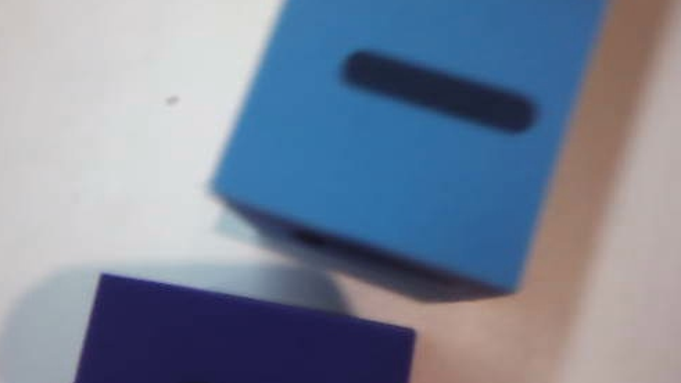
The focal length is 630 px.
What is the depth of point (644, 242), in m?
0.141
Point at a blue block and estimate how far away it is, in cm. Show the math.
Location: (400, 132)
Endpoints: (265, 53), (560, 145)
Size in the image = √((560 - 265)² + (145 - 53)²) = 309 px
Real size ≈ 4.9 cm
Distance from the camera = focal length · real size / size in the image = 630 · 4.9 / 309 = 10.0 cm
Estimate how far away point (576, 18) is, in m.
0.100
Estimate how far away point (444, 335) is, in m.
0.141
